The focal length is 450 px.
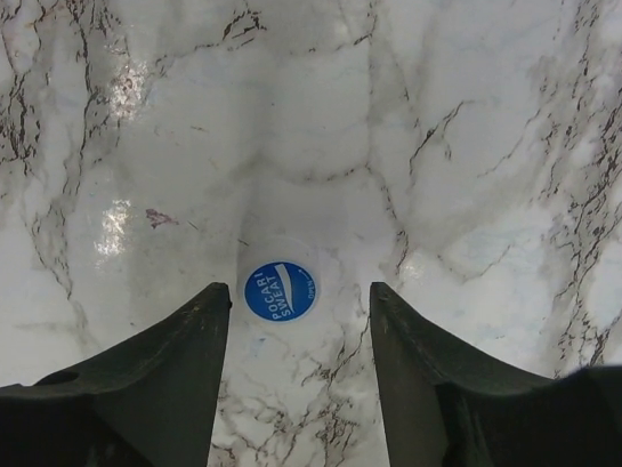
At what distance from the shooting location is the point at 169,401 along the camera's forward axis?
0.090 metres

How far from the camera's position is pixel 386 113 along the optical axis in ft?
0.481

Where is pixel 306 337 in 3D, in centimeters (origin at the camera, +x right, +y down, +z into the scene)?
(-0.2, 4.2, 18.3)

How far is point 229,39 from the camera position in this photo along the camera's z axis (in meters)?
0.134

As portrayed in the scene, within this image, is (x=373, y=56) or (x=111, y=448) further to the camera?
(x=373, y=56)

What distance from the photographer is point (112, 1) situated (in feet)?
0.417

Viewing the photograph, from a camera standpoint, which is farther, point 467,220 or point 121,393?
point 467,220

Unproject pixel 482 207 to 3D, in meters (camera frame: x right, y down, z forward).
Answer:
(0.063, -0.010, 0.164)

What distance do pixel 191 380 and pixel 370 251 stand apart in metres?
0.086

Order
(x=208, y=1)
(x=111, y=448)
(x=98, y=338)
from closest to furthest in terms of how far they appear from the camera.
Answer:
(x=111, y=448)
(x=208, y=1)
(x=98, y=338)

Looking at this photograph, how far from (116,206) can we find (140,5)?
0.064 meters

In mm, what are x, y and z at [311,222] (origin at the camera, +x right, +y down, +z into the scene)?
(0, -4, 161)

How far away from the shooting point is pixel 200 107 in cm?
14.1

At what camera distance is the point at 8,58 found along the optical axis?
0.132m

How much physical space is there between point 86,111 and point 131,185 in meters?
0.027

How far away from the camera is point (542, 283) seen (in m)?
0.181

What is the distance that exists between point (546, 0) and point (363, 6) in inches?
2.23

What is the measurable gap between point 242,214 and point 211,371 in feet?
0.185

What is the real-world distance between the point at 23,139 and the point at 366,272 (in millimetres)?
125

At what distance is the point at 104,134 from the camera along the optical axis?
5.63 inches

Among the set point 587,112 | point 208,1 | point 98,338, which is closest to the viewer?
point 208,1

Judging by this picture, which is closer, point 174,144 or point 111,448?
point 111,448

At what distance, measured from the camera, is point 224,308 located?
0.143 meters
